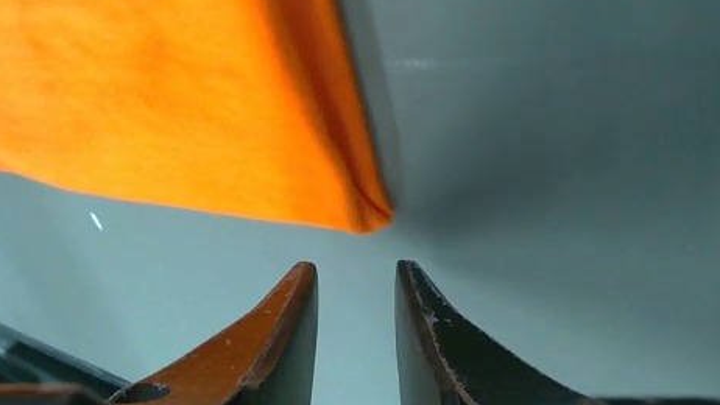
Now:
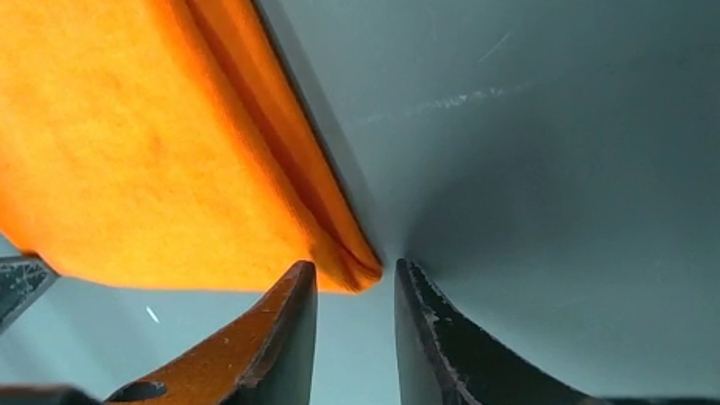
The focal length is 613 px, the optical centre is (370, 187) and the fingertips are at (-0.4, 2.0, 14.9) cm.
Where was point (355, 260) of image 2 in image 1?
[369, 203]
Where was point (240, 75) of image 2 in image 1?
out of view
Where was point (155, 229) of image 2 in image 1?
[137, 138]
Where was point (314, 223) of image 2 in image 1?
[337, 162]
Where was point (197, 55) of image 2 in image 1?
out of view
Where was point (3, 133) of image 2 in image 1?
out of view
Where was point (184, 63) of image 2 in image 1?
out of view
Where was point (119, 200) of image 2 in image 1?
[94, 100]
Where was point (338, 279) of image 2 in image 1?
[350, 219]
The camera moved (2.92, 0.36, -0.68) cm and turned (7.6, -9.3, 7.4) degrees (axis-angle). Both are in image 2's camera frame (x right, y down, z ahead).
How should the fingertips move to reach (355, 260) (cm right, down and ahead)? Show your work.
In image 1: (369, 203)
Lens distortion: small
Corrected for the turn = (369, 203) rotated by (-7.6, 9.3, -7.4) degrees = (477, 279)
Shift in x = 477 - 355 = 122 px
Pixels from centre = 477 - 370 = 107 px
Depth = (focal length * move right - pixels from centre * move ahead) / shift = (613 * 2.92 - 107 * (-0.68)) / 122 = (1789.96 - (-72.76)) / 122 = 1862.72 / 122 = 15.3 cm
Right of the camera = (x - centre x) * depth / focal length = (355 - 370) * 15.3 / 613 = -0.4 cm
Down from the camera = (y - centre y) * depth / focal length = (260 - 187) * 15.3 / 613 = 1.8 cm
Offset = (right, down, depth) - fingertips = (-0.4, 1.8, 15.3) - (-0.4, 2.0, 14.9) = (0.0, -0.2, 0.4) cm
Between the fingers? yes
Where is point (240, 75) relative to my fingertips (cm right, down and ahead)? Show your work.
In image 1: out of view, so can't triangulate
Estimated depth ≈ 13.5 cm
Right of the camera = (x - centre x) * depth / focal length = (240 - 370) * 13.5 / 613 = -2.9 cm
Down from the camera = (y - centre y) * depth / focal length = (75 - 187) * 13.5 / 613 = -2.5 cm
Offset = (right, down, depth) - fingertips = (-2.9, -2.5, 13.5) - (-0.4, 2.0, 14.9) = (-2.5, -4.5, -1.4) cm
Between the fingers? no
